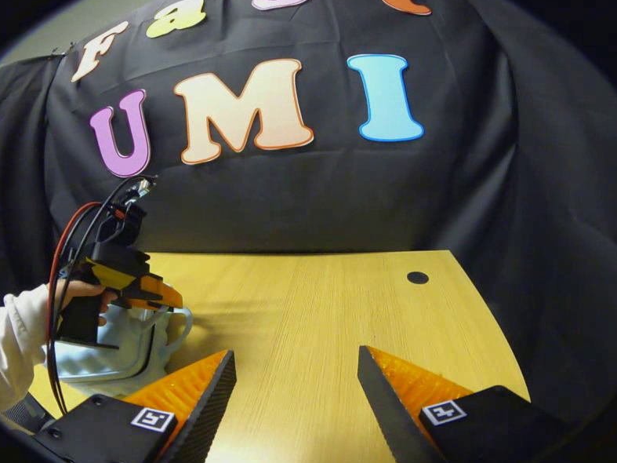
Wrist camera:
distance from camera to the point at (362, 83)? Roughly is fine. 55 centimeters.
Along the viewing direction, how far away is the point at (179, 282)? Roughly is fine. Close to 65 centimeters.
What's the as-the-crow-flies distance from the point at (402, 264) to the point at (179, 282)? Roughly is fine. Looks like 64 centimeters.
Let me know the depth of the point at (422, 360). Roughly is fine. Its depth is about 34 centimeters.
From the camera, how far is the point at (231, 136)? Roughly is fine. Roughly 61 centimeters.
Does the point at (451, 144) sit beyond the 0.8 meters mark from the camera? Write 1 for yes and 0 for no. 0
